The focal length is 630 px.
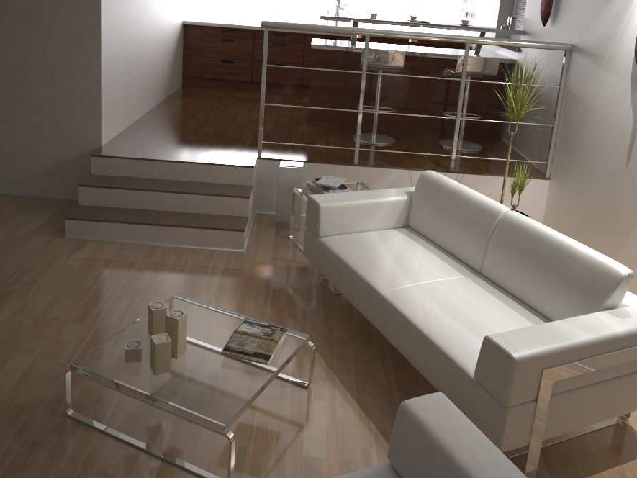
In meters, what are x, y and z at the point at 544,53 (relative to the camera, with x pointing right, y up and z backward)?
(1.88, 1.53, -5.08)

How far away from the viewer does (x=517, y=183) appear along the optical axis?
430 cm

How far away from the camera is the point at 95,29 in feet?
14.7

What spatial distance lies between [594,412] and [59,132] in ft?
13.3

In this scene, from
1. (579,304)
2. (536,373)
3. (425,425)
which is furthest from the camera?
(579,304)

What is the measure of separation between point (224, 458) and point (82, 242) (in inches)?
87.3

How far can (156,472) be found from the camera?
8.18 feet

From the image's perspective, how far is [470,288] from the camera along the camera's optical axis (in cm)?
317

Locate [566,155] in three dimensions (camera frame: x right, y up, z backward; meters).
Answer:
(1.83, 0.62, -4.63)

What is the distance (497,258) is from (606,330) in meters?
0.78

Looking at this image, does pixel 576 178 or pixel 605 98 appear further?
pixel 576 178

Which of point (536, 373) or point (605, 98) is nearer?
point (536, 373)

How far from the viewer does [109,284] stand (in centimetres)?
376

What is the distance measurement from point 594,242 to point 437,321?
6.17 feet

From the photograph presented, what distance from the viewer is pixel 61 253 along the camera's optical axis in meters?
4.10

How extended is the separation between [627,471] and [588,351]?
1.94ft

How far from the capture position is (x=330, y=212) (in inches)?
144

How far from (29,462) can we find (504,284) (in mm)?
2181

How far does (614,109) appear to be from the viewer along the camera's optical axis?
12.9ft

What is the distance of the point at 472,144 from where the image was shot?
574 cm

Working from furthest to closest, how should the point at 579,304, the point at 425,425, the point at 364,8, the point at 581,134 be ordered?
the point at 364,8 → the point at 581,134 → the point at 579,304 → the point at 425,425

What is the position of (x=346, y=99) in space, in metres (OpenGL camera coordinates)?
(0.27, 1.33, -5.96)

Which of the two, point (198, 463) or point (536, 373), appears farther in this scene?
point (198, 463)
